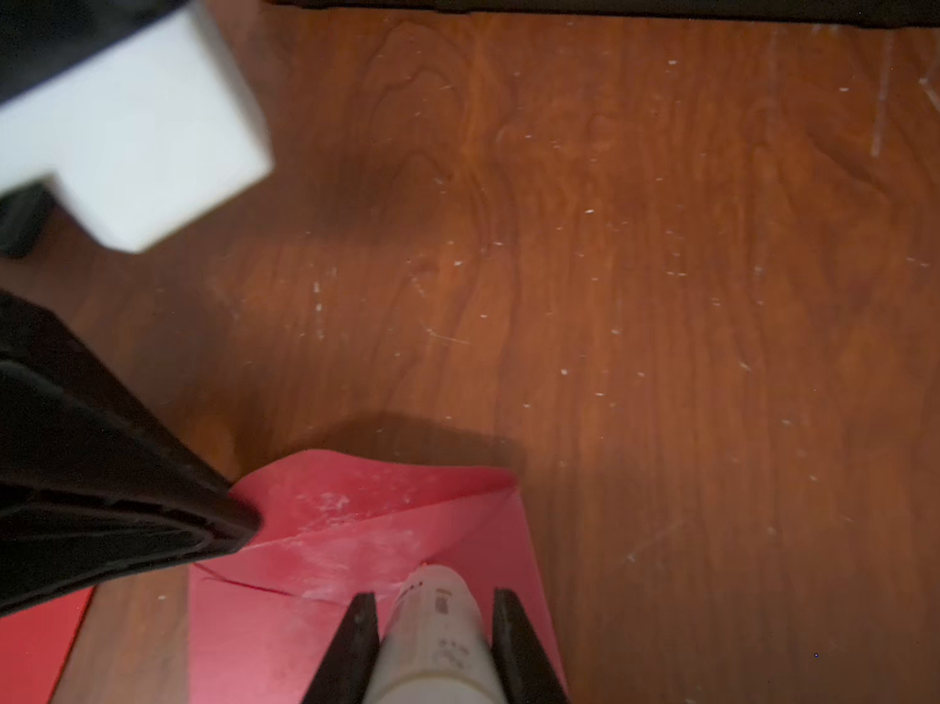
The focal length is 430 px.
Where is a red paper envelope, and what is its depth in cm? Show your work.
Position in the image: (361, 518)
Edge pixels: (190, 629), (531, 546)
Apparent size = √((531 - 190)² + (629 - 546)²) = 351 px
Actual size ≈ 10.7 cm
Distance = focal length × actual size / apparent size = 430 × 10.7 / 351 = 13.1 cm
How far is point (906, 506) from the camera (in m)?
0.134
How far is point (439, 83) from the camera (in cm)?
19.6
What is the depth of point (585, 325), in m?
0.157
